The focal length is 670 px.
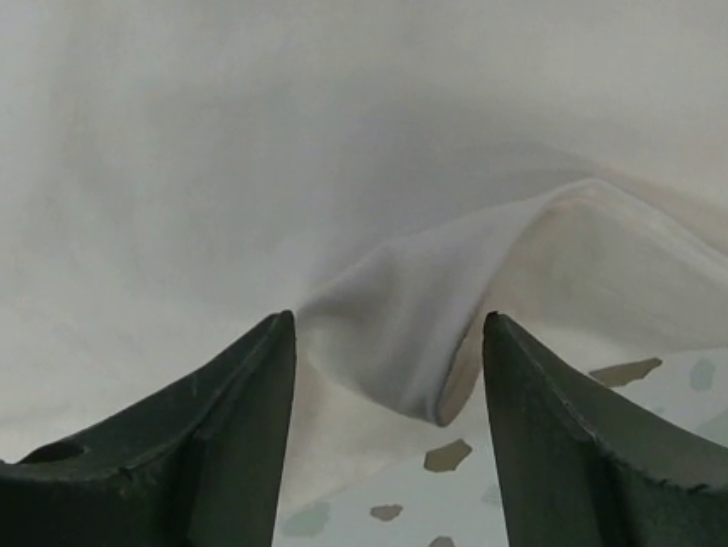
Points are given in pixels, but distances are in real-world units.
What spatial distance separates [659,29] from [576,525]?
0.106 metres

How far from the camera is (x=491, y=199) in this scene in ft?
0.508

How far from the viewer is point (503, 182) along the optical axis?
153 mm

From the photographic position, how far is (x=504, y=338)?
0.400ft

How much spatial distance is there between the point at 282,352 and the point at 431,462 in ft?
0.293

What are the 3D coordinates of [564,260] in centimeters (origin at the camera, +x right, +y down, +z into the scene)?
(4.7, -0.3, 15.4)

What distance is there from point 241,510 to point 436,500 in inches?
4.85

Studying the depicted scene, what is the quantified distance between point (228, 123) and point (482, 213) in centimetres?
6.1

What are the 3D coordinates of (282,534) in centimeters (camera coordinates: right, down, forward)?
(-2.6, 8.4, 22.0)

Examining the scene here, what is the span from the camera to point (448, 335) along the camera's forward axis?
15.2cm

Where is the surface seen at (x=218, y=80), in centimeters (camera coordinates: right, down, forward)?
(-3.1, -4.1, 14.3)

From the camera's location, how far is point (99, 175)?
156 millimetres

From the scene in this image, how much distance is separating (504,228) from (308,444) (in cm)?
8.5

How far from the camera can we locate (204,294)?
0.172m

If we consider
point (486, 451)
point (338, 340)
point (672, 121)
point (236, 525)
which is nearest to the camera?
point (236, 525)

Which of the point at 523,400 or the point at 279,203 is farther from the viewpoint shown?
the point at 279,203

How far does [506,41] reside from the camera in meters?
0.136

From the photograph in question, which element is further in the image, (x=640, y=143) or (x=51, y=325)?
(x=51, y=325)

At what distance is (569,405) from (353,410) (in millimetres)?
98

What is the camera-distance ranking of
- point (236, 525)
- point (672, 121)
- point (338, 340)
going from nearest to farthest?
point (236, 525) < point (672, 121) < point (338, 340)

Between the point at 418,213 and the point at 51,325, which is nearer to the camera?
the point at 418,213

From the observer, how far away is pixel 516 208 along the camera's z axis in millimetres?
150

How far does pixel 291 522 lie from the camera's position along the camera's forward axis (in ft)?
0.711
